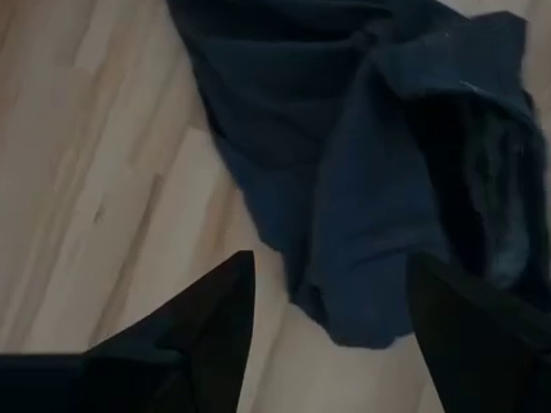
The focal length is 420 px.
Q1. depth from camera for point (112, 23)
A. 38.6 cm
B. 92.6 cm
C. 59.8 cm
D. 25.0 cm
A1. A

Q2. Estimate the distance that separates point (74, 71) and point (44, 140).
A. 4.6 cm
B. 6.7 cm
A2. B

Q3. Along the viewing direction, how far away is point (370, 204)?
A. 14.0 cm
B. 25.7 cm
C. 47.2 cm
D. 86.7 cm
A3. B

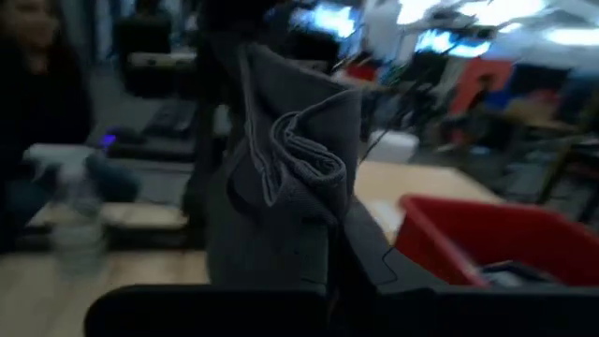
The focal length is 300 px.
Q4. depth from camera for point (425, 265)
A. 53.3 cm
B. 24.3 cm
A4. A

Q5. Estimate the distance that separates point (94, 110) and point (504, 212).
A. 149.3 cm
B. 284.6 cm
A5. A

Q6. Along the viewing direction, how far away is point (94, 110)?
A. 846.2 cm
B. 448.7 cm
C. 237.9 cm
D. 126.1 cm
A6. D

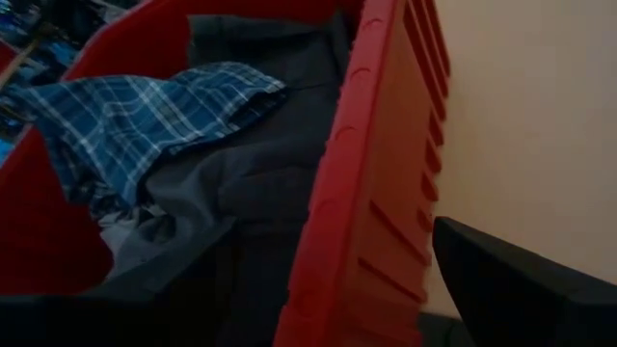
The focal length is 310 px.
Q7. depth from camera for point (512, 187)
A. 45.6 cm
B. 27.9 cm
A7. B

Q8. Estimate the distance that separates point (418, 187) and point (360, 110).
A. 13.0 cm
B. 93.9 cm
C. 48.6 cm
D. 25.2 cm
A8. A

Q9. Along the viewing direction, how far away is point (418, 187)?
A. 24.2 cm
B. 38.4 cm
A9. A

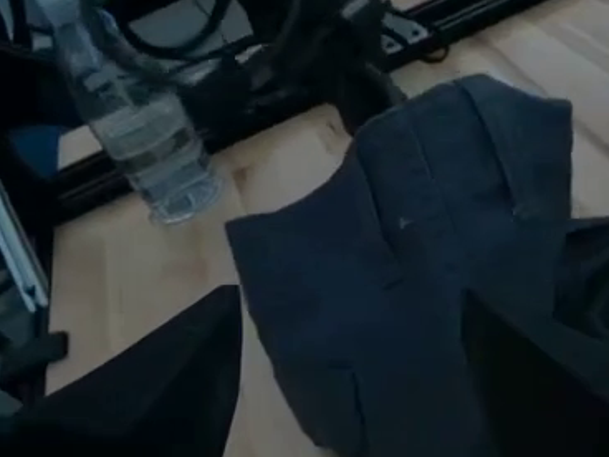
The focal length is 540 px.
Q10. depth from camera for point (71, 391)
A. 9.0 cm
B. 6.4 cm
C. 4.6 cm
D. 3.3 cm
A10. B

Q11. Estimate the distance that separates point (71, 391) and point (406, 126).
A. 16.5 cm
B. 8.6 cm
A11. A

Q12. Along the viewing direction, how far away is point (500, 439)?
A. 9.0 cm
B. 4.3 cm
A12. A

